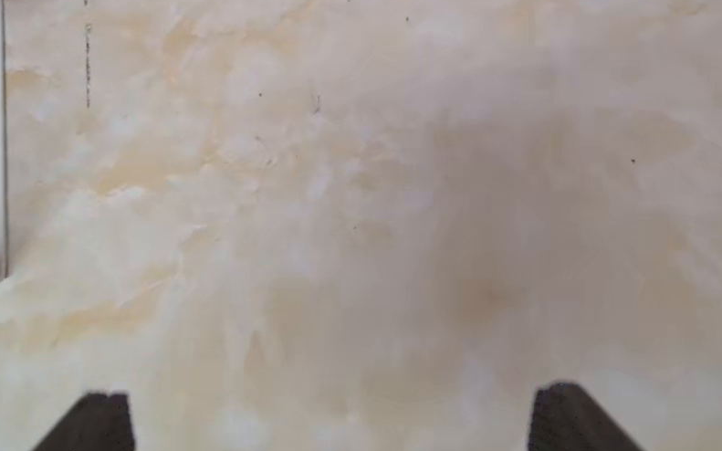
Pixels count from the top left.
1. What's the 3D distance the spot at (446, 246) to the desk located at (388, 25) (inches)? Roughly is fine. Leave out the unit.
4
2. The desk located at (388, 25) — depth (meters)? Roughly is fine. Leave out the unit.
0.25
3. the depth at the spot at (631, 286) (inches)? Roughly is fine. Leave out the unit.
8
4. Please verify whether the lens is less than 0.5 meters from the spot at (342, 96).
yep
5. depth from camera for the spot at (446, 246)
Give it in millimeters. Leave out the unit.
225
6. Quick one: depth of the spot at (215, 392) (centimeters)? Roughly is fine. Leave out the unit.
22
